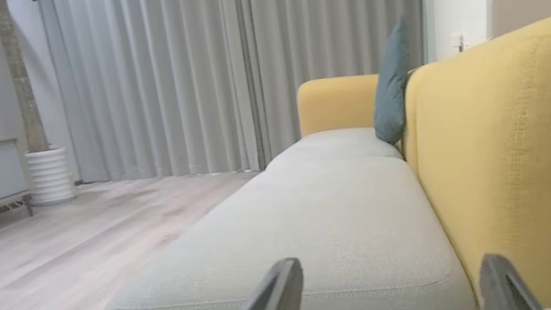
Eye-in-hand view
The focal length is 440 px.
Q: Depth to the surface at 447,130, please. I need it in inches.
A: 34.3in
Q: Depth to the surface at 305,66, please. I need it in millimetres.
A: 3808mm
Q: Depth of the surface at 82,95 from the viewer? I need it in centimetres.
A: 418.1cm
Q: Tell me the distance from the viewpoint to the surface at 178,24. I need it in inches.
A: 155.2in
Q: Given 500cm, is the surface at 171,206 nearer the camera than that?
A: Yes
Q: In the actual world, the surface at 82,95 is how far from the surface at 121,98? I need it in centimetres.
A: 31.8cm
